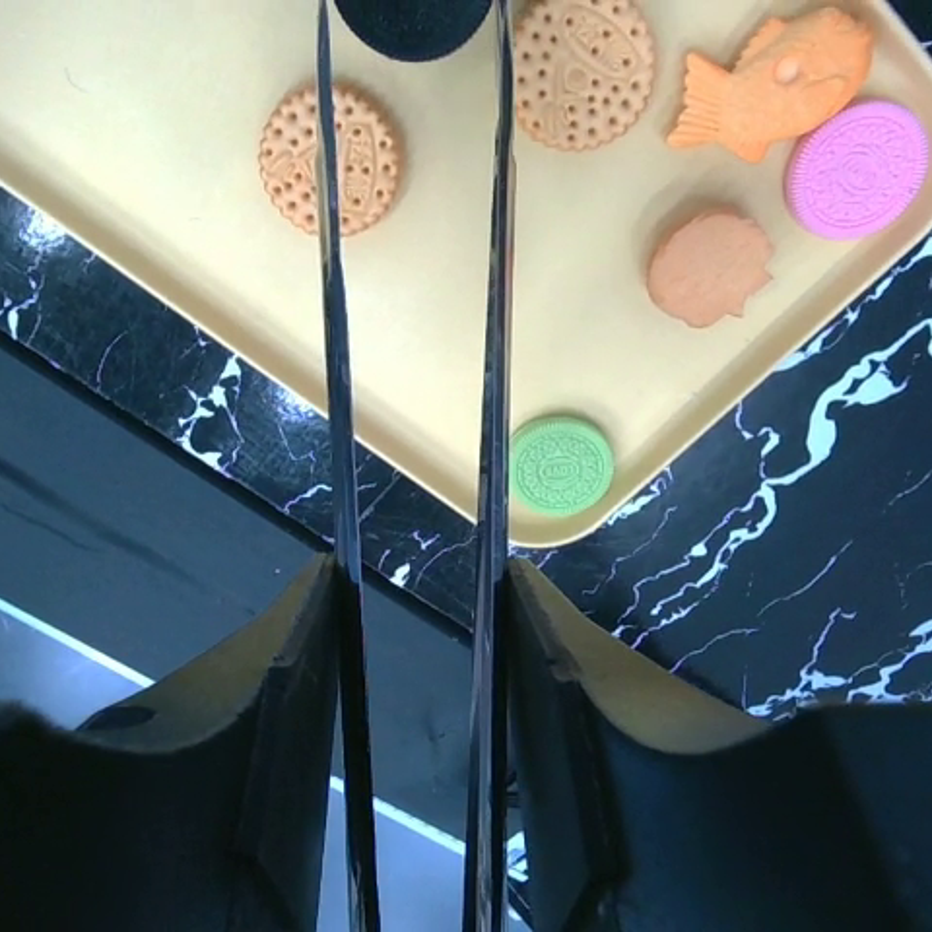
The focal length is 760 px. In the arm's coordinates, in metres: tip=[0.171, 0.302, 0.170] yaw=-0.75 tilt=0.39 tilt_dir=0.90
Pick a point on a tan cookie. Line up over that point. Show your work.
Tan cookie: pixel (585, 59)
Spot straight below the gripper: (440, 330)
Gap right in the picture ≈ 0.046 m
Gap up in the picture ≈ 0.092 m
Picture right, in the arm's axes = (cos(yaw), sin(yaw)) = (cos(-0.75), sin(-0.75)) = (0.732, -0.682)
Picture up, in the arm's axes = (-sin(yaw), cos(yaw)) = (0.682, 0.732)
Move = gap right × picture right + gap up × picture up = 0.046 × (0.732, -0.682) + 0.092 × (0.682, 0.732) = (0.096, 0.036) m
New position = tip + move = (0.171, 0.302) + (0.096, 0.036) = (0.267, 0.338) m
Length of the move = √(0.096² + 0.036²) = 0.103 m
Lined up already (within 0.02 m)? 0.103 ≥ 0.02, so no
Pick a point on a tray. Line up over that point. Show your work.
Tray: pixel (115, 111)
Spot straight below the gripper: (440, 330)
Gap right in the picture ≈ -0.109 m
Gap up in the picture ≈ 0.079 m
Picture right, in the arm's axes = (cos(yaw), sin(yaw)) = (cos(-0.75), sin(-0.75)) = (0.732, -0.682)
Picture up, in the arm's axes = (-sin(yaw), cos(yaw)) = (0.682, 0.732)
Move = gap right × picture right + gap up × picture up = -0.109 × (0.732, -0.682) + 0.079 × (0.682, 0.732) = (-0.026, 0.132) m
New position = tip + move = (0.171, 0.302) + (-0.026, 0.132) = (0.145, 0.434) m
Length of the move = √((-0.026)² + 0.132²) = 0.135 m
Lined up already (within 0.02 m)? 0.135 ≥ 0.02, so no
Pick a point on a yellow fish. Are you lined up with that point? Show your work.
Yellow fish: pixel (800, 68)
Spot straight below the gripper: (440, 330)
Gap right in the picture ≈ 0.111 m
Gap up in the picture ≈ 0.089 m
Picture right, in the arm's axes = (cos(yaw), sin(yaw)) = (cos(-0.75), sin(-0.75)) = (0.732, -0.682)
Picture up, in the arm's axes = (-sin(yaw), cos(yaw)) = (0.682, 0.732)
Move = gap right × picture right + gap up × picture up = 0.111 × (0.732, -0.682) + 0.089 × (0.682, 0.732) = (0.142, -0.011) m
New position = tip + move = (0.171, 0.302) + (0.142, -0.011) = (0.313, 0.291) m
Length of the move = √(0.142² + (-0.011)²) = 0.142 m
Lined up (within 0.02 m)? 0.142 ≥ 0.02, so no
